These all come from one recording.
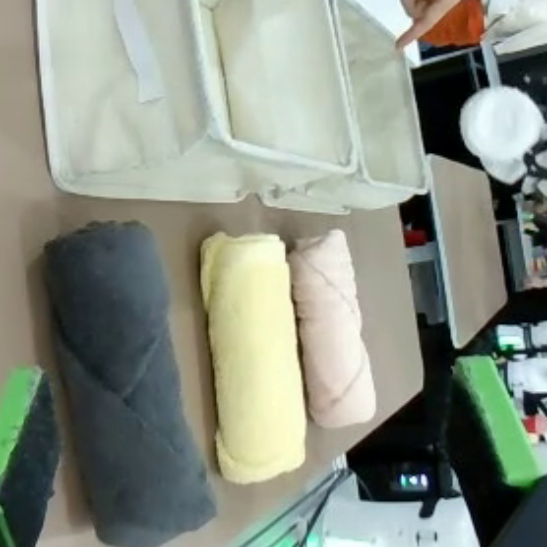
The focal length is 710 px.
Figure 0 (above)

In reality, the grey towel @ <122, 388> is 0.074 metres wide.
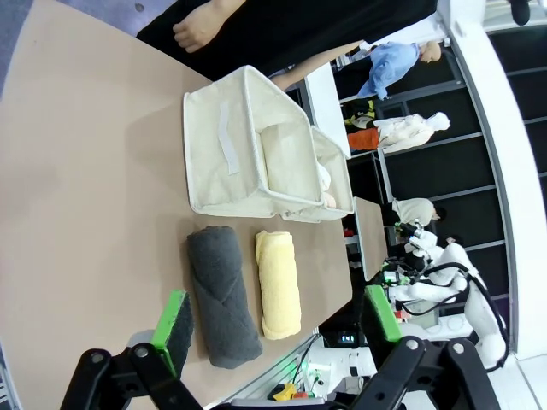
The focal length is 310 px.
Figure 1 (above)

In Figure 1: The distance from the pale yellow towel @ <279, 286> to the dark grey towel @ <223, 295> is 0.184 metres.
